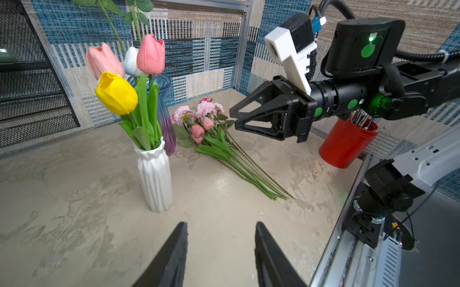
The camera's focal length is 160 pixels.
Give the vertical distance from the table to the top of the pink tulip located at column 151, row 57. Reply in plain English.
It reaches 33.8 centimeters.
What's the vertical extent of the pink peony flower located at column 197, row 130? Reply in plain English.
It stands 5.9 centimeters high.
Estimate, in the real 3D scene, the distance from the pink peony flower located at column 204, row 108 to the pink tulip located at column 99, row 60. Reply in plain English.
Looks like 40.8 centimeters.
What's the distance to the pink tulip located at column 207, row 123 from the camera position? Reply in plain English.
It's roughly 56.2 centimeters from the lens.
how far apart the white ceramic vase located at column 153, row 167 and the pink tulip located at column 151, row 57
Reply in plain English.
I get 17.4 centimeters.
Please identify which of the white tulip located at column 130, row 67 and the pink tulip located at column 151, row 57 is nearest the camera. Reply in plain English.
Pretty sure it's the pink tulip.
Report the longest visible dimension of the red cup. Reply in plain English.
Somewhere around 15.1 centimeters.
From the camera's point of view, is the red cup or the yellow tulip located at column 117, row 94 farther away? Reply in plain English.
Farther: the red cup
